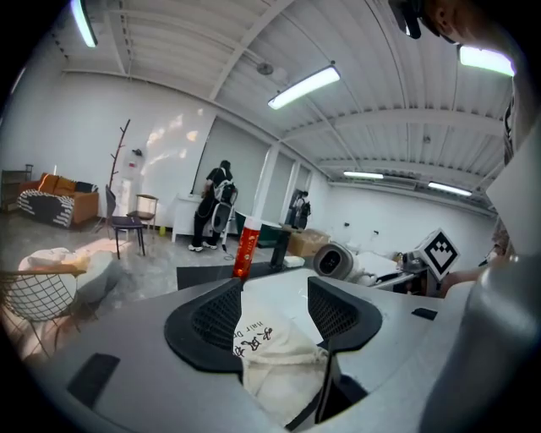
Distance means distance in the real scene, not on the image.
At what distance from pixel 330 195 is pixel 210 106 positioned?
199.95 inches

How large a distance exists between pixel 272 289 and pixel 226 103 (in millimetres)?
3211

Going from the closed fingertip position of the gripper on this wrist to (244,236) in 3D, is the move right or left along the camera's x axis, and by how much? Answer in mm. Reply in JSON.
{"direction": "left", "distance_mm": 109}

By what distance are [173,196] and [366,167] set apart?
4.713m

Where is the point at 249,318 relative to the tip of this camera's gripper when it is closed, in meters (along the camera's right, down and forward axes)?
(-0.069, 0.189, 0.144)

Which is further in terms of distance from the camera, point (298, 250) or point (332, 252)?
point (298, 250)

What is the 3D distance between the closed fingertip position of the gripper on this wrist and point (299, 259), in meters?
0.582

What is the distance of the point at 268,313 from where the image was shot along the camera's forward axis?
292 millimetres

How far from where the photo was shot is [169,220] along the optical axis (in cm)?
208.1

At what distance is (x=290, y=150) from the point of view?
11.896ft

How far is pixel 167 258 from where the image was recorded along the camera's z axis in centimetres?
138.0

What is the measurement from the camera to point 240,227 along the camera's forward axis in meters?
2.665

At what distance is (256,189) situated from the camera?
335.1 centimetres

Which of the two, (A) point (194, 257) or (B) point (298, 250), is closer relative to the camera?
(A) point (194, 257)

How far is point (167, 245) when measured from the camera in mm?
1644

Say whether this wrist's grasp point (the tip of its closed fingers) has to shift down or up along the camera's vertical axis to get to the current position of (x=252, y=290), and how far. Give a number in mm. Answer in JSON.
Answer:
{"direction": "down", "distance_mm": 187}

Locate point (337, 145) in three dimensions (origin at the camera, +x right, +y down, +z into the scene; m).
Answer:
(1.616, -1.848, 2.887)

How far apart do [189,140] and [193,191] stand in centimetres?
102.5

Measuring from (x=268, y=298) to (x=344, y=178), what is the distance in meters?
5.526

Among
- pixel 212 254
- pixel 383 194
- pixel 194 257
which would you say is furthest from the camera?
pixel 383 194

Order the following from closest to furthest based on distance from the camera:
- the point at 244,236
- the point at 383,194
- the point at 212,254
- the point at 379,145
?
the point at 244,236, the point at 212,254, the point at 379,145, the point at 383,194

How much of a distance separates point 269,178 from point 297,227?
163.3 cm

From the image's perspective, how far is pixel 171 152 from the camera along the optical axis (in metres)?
1.859

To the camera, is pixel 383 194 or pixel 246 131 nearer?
pixel 246 131

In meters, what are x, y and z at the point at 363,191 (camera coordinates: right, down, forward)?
(3.279, -0.913, 4.162)

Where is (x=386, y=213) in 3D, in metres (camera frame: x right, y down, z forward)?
(3.745, -0.088, 3.517)

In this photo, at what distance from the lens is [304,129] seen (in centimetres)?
255.2
